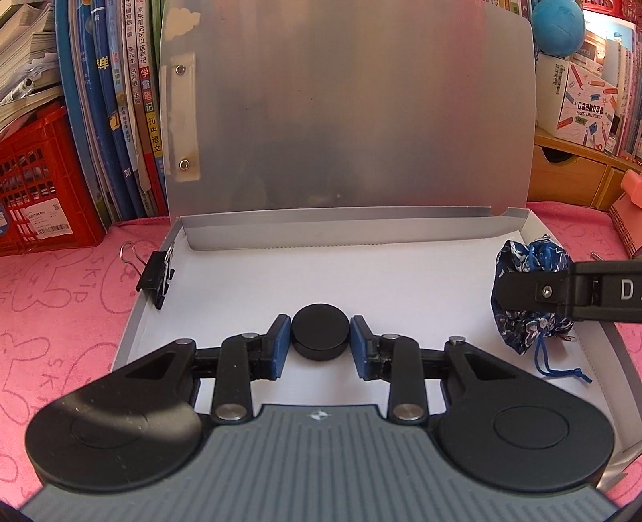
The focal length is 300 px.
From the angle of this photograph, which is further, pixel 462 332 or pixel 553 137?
pixel 553 137

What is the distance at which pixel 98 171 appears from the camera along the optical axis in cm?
20.8

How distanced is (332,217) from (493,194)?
14.6 centimetres

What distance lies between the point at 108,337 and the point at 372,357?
0.172 metres

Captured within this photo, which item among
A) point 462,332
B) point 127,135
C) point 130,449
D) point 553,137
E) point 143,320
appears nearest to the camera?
point 130,449

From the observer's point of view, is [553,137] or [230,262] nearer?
[230,262]

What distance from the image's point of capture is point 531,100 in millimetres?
194

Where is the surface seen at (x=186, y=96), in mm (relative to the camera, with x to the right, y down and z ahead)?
(-98, -114, 182)

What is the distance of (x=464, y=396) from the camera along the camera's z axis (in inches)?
2.43

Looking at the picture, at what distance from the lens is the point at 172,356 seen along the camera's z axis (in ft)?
0.273

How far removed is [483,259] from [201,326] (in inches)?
8.30

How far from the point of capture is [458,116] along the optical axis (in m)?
0.205

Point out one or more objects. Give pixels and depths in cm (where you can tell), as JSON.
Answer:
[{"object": "pouch", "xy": [529, 257], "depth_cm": 12.5}, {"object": "silver box", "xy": [337, 225], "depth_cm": 21.5}, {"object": "black round disc", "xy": [319, 335], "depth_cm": 15.6}, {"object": "red crate", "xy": [35, 188]}, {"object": "black binder clip", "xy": [154, 276], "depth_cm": 15.8}]

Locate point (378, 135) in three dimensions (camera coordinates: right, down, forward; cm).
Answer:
(4.3, -8.8, 21.1)

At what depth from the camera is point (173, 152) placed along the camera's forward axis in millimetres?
195

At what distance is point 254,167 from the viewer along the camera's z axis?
21.1 centimetres

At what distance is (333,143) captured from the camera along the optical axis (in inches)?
8.31

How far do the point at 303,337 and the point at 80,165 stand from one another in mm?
243
